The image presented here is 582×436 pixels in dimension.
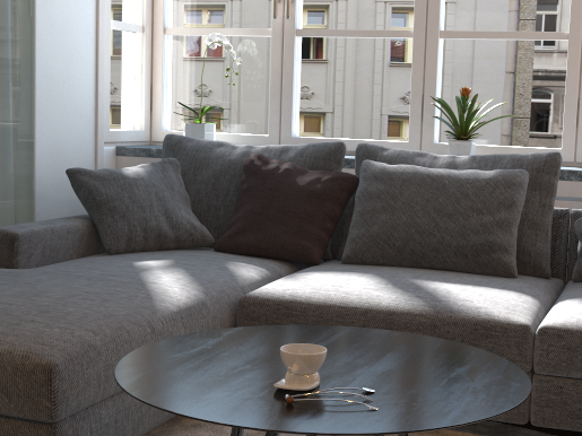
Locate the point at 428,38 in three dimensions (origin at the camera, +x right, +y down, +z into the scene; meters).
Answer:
(0.62, -0.80, 4.46)

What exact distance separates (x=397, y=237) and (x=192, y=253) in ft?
2.60

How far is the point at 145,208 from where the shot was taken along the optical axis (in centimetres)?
391

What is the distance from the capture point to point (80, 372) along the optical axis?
243 cm

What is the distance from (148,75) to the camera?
4.95 m

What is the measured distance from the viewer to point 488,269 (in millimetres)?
3554

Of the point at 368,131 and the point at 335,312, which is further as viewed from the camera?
the point at 368,131

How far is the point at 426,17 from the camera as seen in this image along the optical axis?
14.7 feet

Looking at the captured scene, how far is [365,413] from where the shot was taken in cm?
175

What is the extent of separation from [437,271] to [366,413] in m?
1.90

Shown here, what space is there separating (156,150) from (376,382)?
2.87 m

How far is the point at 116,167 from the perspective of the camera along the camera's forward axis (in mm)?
4737

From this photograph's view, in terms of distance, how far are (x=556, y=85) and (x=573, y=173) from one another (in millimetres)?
56369

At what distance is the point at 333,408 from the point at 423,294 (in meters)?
1.45

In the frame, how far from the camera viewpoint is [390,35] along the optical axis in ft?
14.9

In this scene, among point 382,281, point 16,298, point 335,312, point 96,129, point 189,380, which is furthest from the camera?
point 96,129

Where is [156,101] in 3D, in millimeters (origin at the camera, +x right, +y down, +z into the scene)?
(-661, -577, 4985)

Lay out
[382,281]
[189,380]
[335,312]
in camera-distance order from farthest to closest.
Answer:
[382,281] → [335,312] → [189,380]

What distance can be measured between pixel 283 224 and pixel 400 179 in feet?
1.58

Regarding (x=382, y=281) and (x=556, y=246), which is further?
(x=556, y=246)

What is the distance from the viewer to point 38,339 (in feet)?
8.12

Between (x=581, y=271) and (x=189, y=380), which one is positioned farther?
(x=581, y=271)

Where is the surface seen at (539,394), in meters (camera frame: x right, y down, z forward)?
(0.73, 0.52, 2.91)
